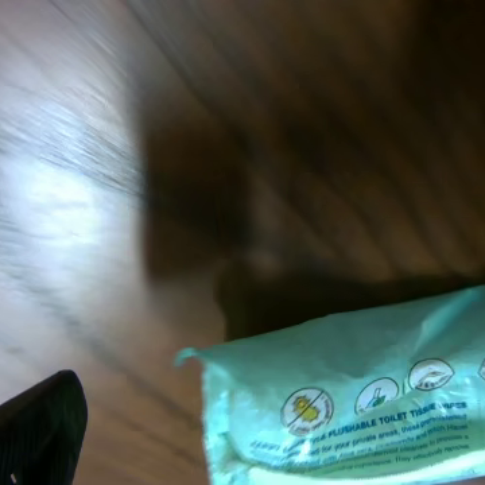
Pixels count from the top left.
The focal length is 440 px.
the packet forward separation from the gripper tips along the approach axis - 1.4 centimetres
L/R of the packet w.r.t. gripper - right
